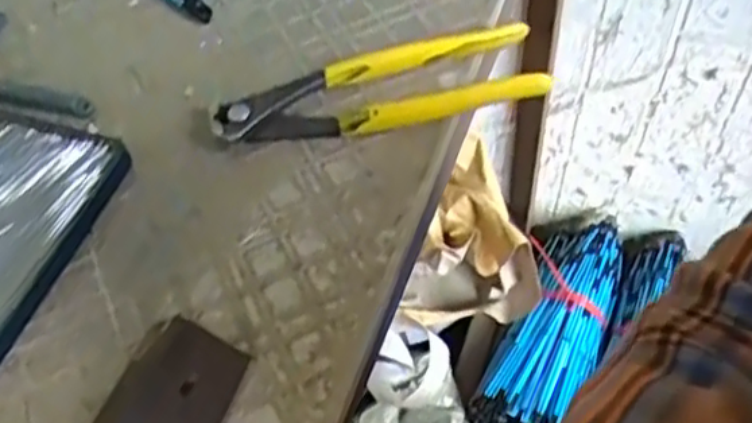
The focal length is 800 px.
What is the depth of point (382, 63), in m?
0.40
